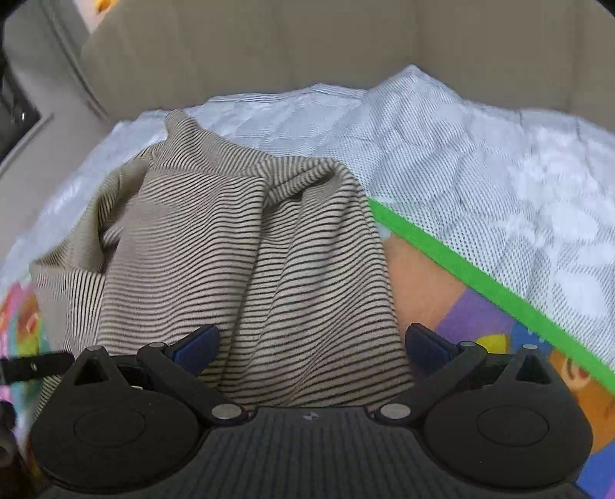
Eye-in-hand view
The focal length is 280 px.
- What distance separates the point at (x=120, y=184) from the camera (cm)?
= 22.4
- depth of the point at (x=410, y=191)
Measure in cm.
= 17.8
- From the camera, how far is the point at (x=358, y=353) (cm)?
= 12.0
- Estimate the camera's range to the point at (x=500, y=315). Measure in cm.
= 11.4
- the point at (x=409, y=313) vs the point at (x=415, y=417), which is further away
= point at (x=409, y=313)
